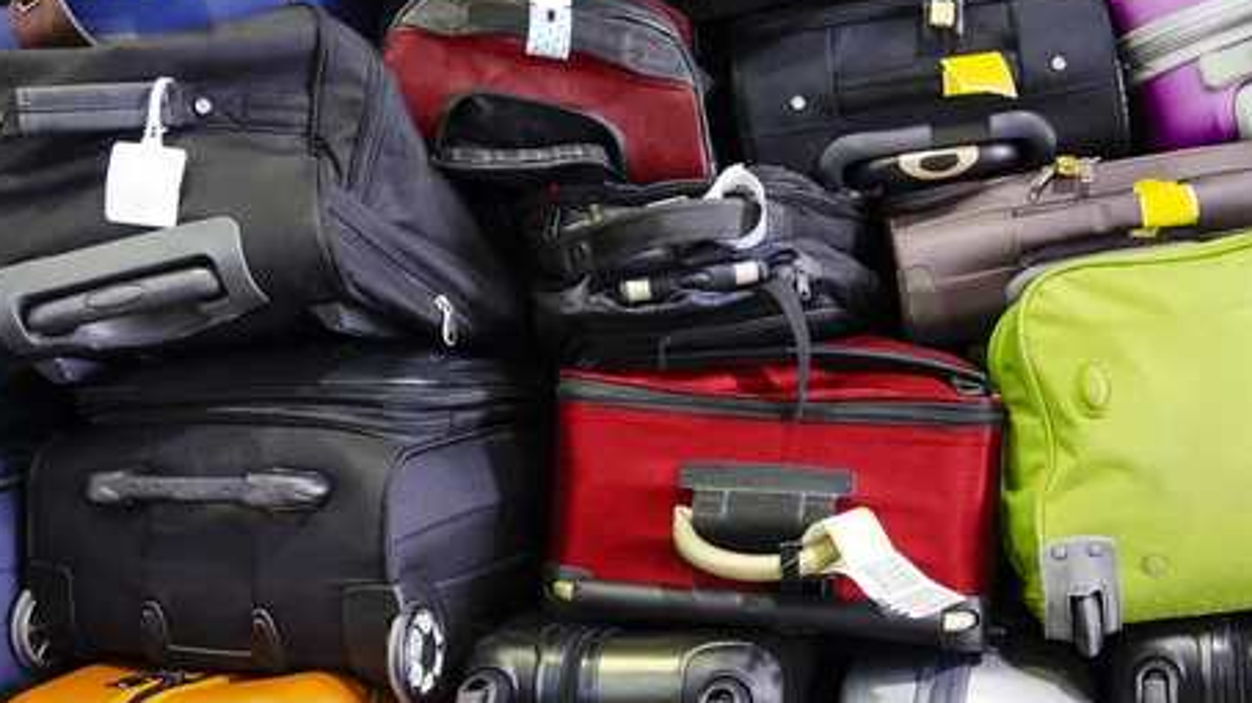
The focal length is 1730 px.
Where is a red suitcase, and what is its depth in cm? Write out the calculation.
Position in the image: (773, 486)
Edge pixels: (558, 503), (994, 475)
Span in the image = sqrt((994 - 558)**2 + (503 - 475)**2) = 437 px
Physical span ~ 36.1 cm
Distance from the camera = focal length * physical span / span in the image = 1730 * 36.1 / 437 = 142.9 cm
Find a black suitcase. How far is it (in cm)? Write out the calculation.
Position in the image: (288, 516)
Edge pixels: (28, 549), (547, 478)
Span in the image = sqrt((547 - 28)**2 + (549 - 478)**2) = 524 px
Physical span ~ 43.4 cm
Distance from the camera = focal length * physical span / span in the image = 1730 * 43.4 / 524 = 143.3 cm
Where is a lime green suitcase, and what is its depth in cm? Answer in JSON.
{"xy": [1214, 434], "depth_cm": 137.3}
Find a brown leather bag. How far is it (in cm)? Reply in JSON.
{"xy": [1079, 224], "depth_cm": 154.0}
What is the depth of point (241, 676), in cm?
144.0
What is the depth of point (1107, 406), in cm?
138.8
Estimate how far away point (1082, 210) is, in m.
1.540
